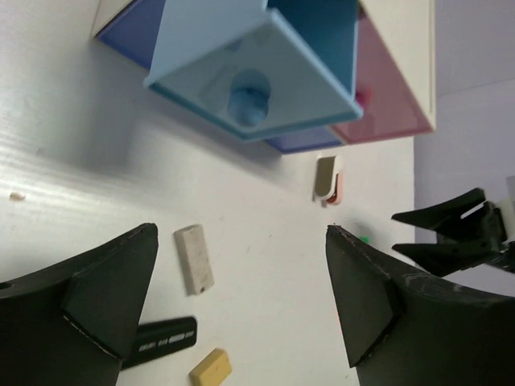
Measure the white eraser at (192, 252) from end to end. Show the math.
Physical size ≈ 5.4 cm
Edge pixels: (187, 228), (201, 292)
Size in pixels = sqrt((201 - 187)^2 + (292 - 228)^2) = 66 px
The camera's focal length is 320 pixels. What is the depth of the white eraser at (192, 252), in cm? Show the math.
Depth = focal length * physical size / size in pixels = 320 * 5.4 / 66 = 26.2 cm
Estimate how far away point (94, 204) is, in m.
0.207
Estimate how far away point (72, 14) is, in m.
0.202
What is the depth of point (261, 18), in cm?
10.2
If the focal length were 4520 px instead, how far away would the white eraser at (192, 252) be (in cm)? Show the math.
Depth = focal length * physical size / size in pixels = 4520 * 5.4 / 66 = 369.8 cm
